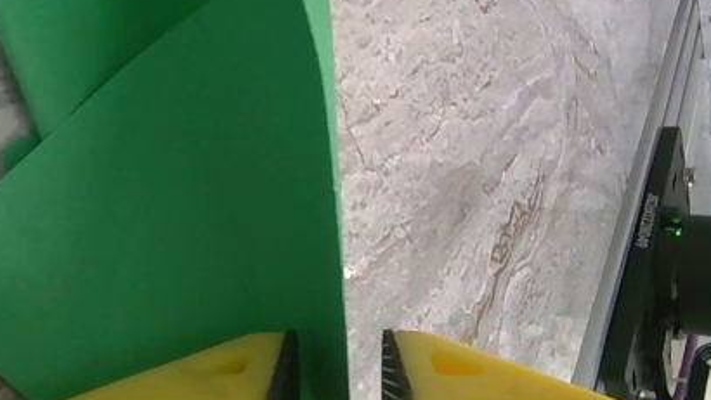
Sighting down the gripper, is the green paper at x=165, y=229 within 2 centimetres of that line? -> Nope.
